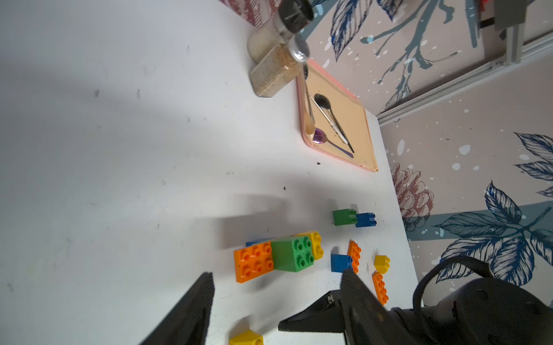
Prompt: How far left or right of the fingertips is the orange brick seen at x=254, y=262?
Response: left 2.4 cm

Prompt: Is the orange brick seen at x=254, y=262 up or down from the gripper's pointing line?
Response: down

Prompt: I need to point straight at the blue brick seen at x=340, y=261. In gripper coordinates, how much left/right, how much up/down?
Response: right 13.4 cm, down 25.0 cm

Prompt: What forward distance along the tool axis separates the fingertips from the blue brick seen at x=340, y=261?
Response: 21.1 cm

